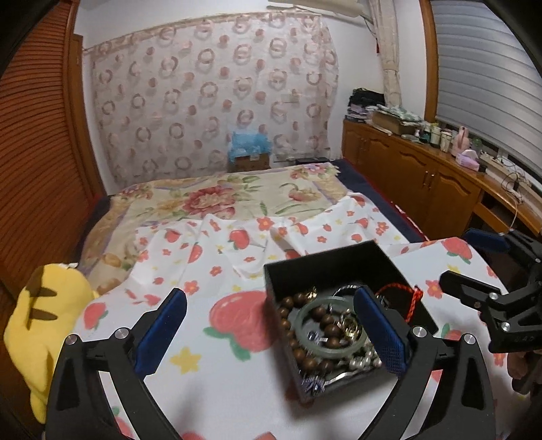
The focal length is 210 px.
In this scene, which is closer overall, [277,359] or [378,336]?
[378,336]

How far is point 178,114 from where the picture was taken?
4.879 feet

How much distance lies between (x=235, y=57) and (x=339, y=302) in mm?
1950

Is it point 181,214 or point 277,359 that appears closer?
point 277,359

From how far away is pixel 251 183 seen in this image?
1108mm

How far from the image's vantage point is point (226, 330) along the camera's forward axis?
199mm

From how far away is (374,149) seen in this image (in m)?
1.558

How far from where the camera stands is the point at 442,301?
197mm

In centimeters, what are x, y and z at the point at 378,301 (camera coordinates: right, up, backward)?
(5.3, -3.5, -8.9)

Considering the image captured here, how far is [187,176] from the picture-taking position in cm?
184.7

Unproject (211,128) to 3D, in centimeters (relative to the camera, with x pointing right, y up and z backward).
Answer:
(-52.8, 91.4, -165.7)

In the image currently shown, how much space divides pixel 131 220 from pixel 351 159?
200.2cm

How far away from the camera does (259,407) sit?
0.439 ft

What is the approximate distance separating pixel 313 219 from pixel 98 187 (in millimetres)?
1938

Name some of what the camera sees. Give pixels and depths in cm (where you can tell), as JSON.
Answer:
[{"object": "black open box", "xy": [325, 267], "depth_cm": 21.5}, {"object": "red cord", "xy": [403, 293]}, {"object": "pale green jade bangle", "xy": [307, 313]}, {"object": "yellow plush toy", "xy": [37, 315]}]

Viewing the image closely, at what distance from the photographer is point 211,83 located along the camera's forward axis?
1411mm

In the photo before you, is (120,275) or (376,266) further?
(120,275)

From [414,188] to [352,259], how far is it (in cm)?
140.1
